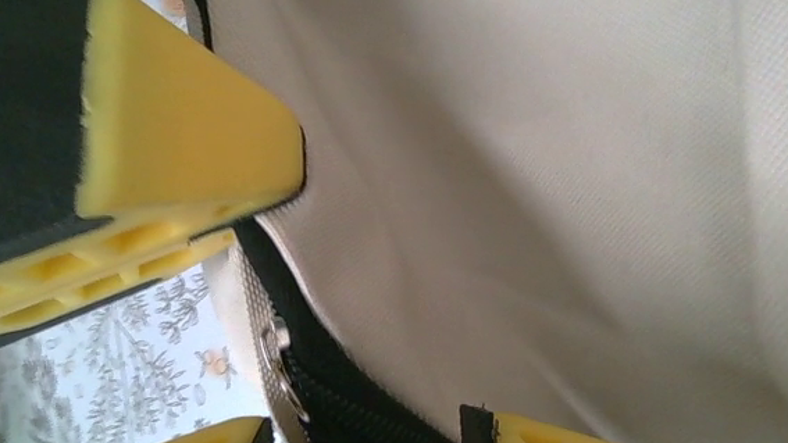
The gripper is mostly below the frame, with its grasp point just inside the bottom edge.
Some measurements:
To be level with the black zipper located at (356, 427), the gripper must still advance 0.6 cm.
